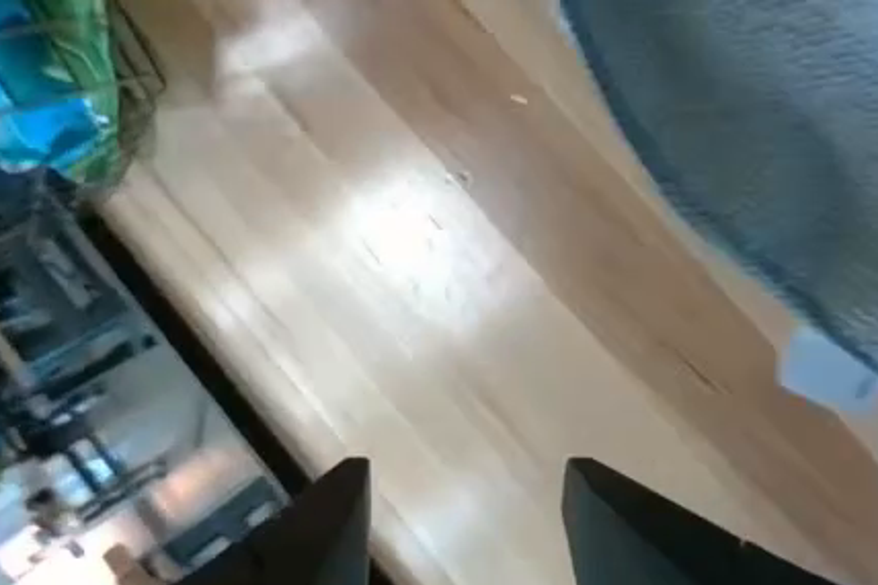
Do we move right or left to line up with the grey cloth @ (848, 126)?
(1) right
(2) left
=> 1
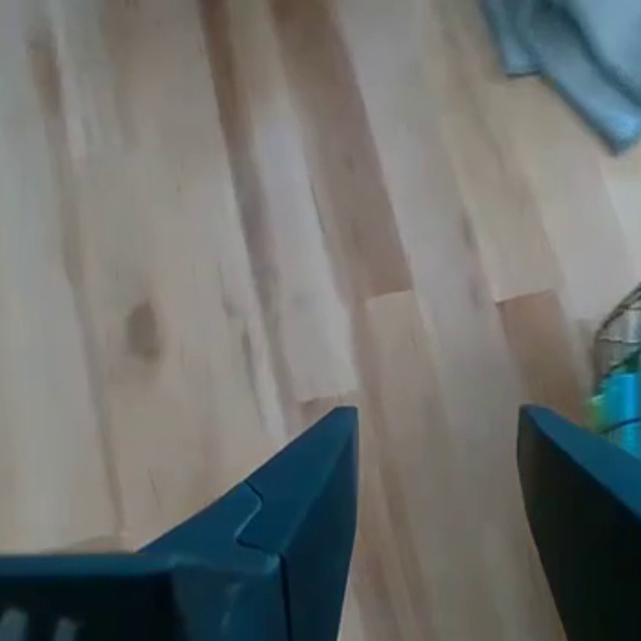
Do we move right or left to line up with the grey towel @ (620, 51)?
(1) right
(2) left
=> 1
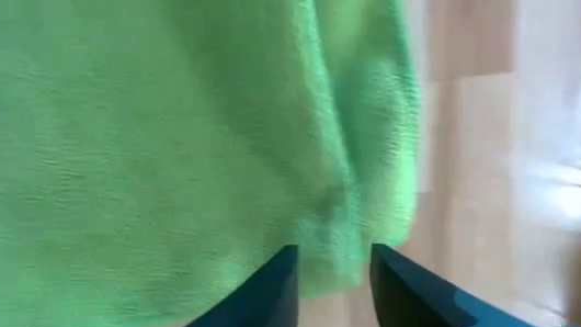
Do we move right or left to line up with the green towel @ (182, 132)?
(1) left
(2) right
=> 1
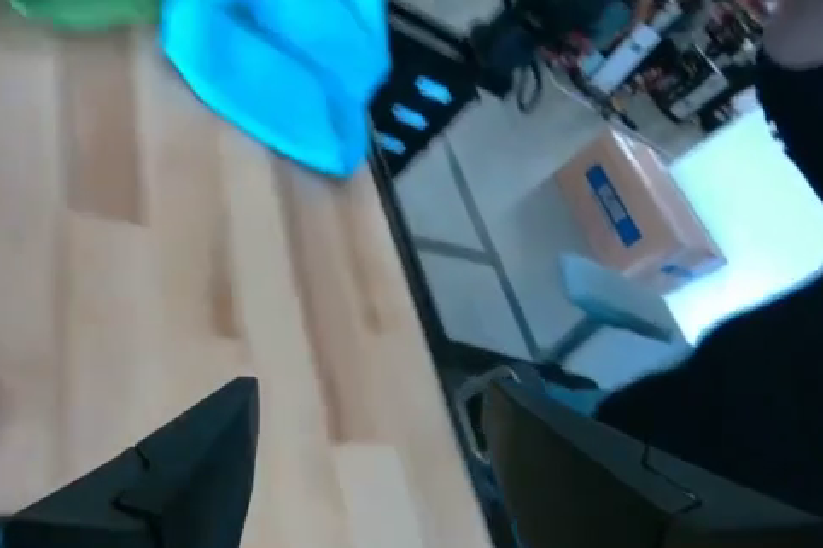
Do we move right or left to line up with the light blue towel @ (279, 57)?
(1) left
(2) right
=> 1
